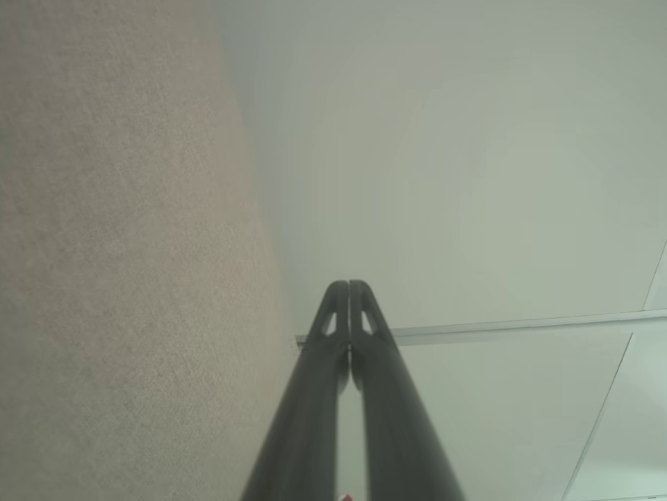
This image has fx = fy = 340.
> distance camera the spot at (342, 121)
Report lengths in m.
Looks like 0.727 m.
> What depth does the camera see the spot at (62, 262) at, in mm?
Its depth is about 159 mm.
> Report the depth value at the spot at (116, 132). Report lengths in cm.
19.8 cm.
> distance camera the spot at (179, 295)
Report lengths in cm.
Maybe 24.1 cm.
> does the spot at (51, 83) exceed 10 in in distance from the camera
No
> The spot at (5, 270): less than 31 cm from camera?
Yes
